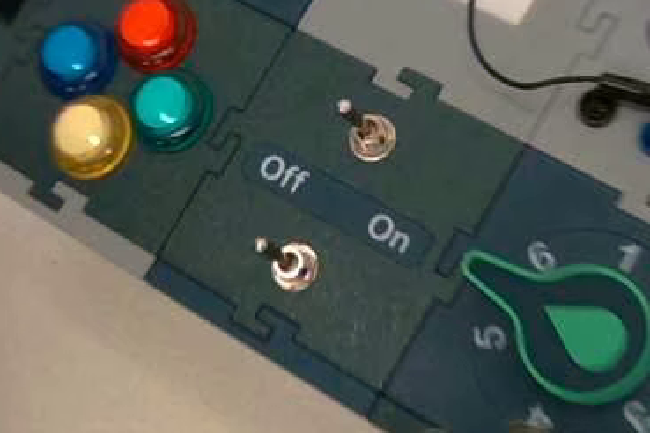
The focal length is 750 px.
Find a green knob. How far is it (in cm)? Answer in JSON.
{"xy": [590, 340], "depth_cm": 22.6}
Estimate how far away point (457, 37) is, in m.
0.271
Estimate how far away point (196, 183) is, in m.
0.279
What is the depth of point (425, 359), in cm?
25.5
